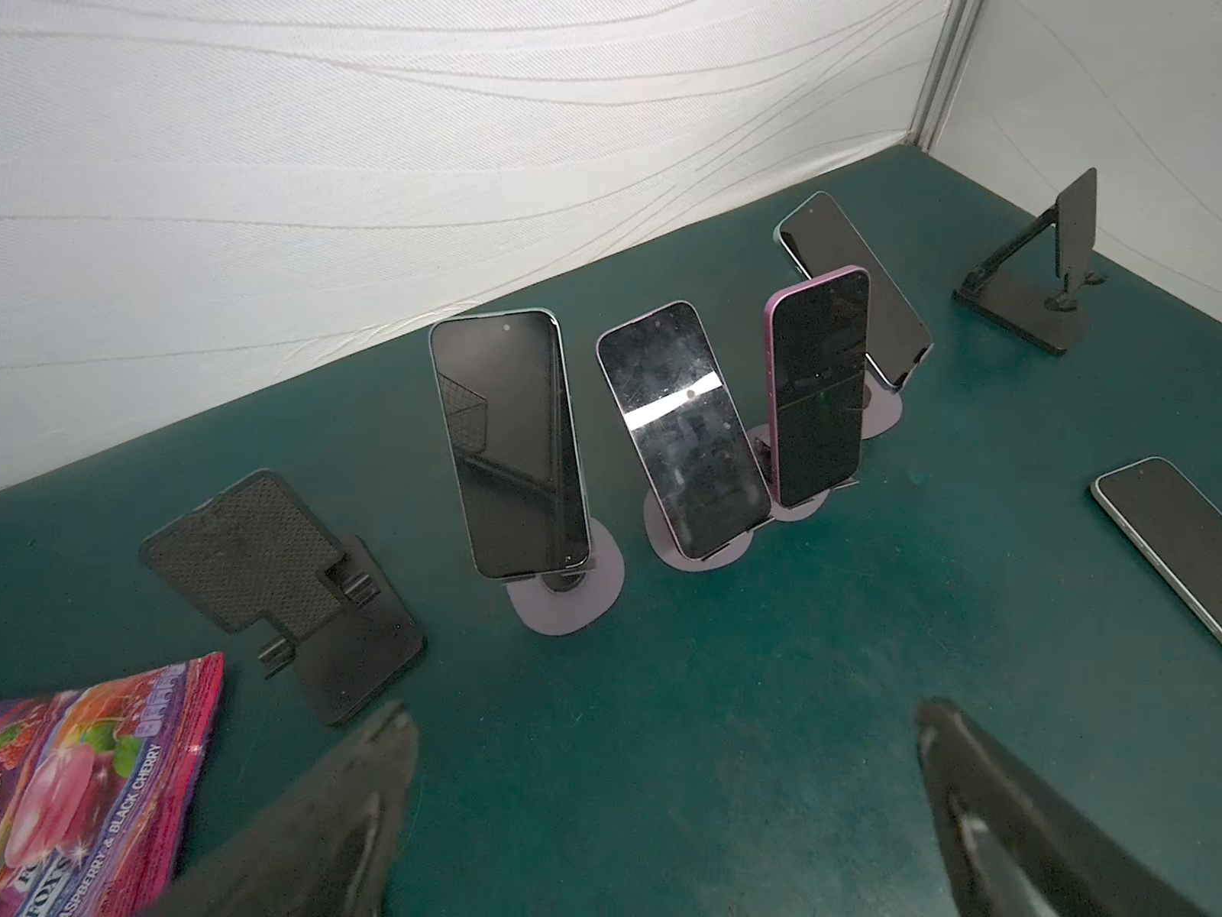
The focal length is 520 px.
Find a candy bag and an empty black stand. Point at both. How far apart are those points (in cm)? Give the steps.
Candy bag: pixel (75, 762), depth ≈ 28.9 cm
Empty black stand: pixel (281, 571), depth ≈ 29.8 cm
Difference in the image plane ≈ 14.8 cm
Depth difference = 29.8 − 28.9 = 0.9 cm
Total distance = √(difference in the image plane² + depth difference²) = √(14.8² + 0.9²) = 14.8 cm
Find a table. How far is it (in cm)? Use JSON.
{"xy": [732, 834], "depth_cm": 29.0}
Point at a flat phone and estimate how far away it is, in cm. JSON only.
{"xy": [1217, 567], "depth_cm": 36.1}
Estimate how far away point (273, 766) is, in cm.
31.3
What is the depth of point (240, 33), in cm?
33.7
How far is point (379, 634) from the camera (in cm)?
34.9
